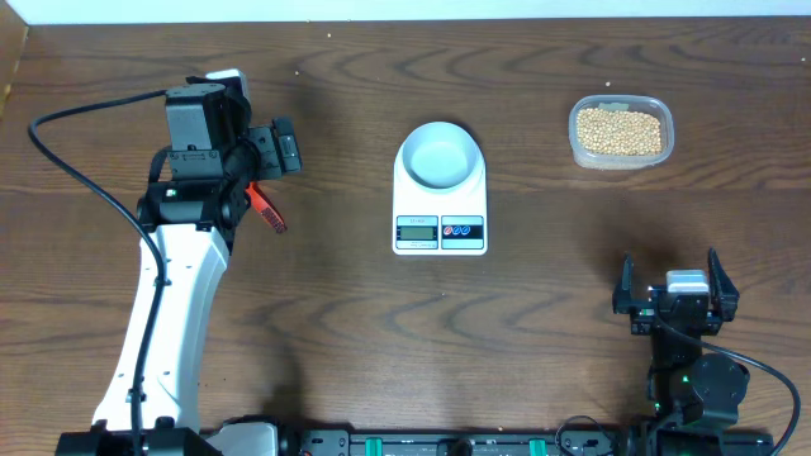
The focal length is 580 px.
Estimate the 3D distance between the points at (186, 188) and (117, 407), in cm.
20.2
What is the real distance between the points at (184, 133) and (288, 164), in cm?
17.8
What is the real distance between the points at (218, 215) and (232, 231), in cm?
4.1
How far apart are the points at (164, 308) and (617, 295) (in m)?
0.522
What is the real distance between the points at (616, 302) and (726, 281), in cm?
12.8
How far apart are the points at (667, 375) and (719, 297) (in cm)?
11.9
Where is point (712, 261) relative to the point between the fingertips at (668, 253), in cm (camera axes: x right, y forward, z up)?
3.8, -3.7, -0.8
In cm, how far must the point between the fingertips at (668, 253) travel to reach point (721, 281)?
7.8
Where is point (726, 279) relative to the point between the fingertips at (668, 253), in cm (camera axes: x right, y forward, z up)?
4.2, -6.2, -2.8
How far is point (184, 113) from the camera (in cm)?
54.1
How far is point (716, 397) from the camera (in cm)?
57.8
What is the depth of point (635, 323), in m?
0.714
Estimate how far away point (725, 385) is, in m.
0.582
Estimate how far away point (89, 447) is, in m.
0.397
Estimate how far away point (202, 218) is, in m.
0.510
